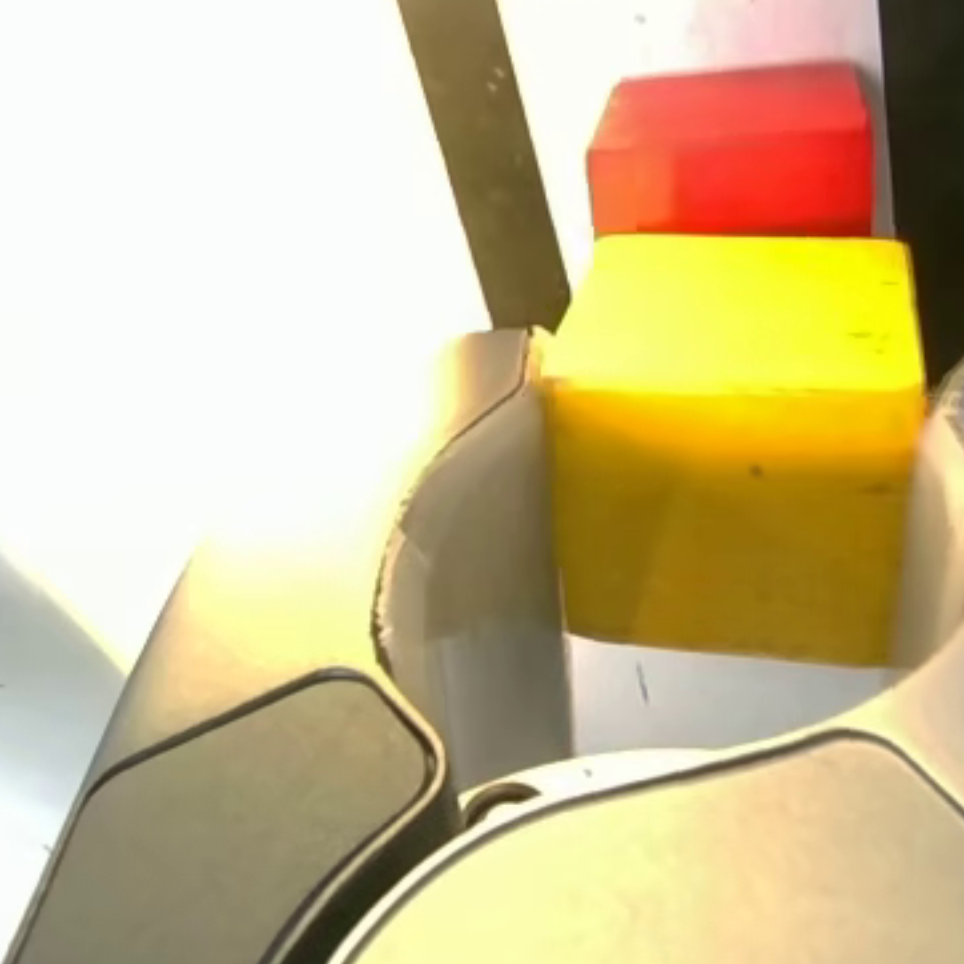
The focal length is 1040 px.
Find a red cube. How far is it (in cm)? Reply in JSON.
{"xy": [730, 153], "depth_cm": 14.5}
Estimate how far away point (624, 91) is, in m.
0.173
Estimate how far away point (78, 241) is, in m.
0.217
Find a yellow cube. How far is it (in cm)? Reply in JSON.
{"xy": [736, 440], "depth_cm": 11.3}
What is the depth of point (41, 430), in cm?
24.7
